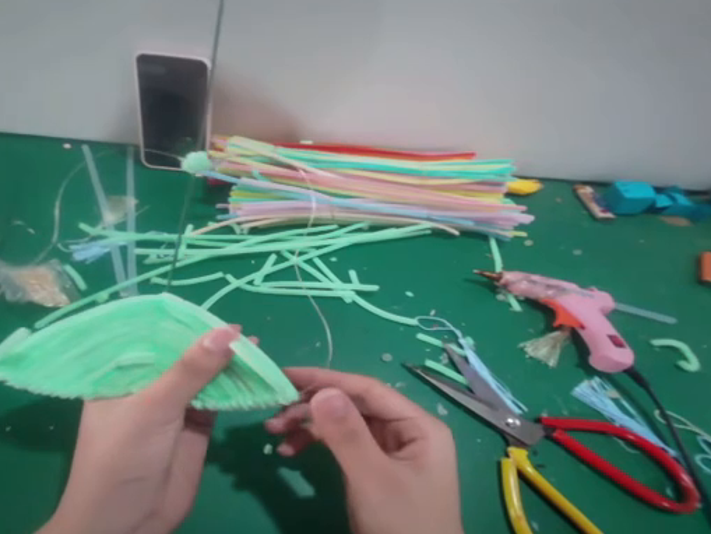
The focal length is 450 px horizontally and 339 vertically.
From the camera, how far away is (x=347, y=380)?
0.239 metres

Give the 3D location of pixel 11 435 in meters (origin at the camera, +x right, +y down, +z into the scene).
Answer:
(-0.221, 0.143, 0.267)

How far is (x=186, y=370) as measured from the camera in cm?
20.1

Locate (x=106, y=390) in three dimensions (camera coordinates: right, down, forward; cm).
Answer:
(-12.2, 8.0, 20.9)

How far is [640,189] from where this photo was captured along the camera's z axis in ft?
1.904

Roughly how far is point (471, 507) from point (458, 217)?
31.4 cm

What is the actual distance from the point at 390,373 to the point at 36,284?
29.1 cm

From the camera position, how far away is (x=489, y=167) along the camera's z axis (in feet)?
1.560

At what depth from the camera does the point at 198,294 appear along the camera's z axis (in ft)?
1.214

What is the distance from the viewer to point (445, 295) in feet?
1.415

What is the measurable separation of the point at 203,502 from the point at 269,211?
0.305 metres

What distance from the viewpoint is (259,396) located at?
0.711 feet

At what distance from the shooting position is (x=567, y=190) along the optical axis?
610 mm

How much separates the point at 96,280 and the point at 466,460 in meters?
0.334

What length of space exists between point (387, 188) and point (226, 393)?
1.049 feet

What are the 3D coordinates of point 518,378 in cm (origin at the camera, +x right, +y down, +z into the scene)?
(12.4, 11.4, 38.1)

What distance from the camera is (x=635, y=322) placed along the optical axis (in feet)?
1.502

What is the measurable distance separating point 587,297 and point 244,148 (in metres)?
0.368
